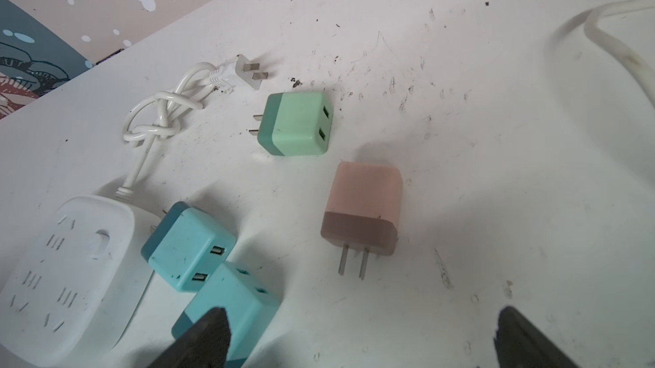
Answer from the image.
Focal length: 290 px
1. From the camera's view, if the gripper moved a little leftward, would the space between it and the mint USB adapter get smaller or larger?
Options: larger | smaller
smaller
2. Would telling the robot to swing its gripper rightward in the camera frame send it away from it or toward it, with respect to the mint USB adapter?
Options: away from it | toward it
away from it
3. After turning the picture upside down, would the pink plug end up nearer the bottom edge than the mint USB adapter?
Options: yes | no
no
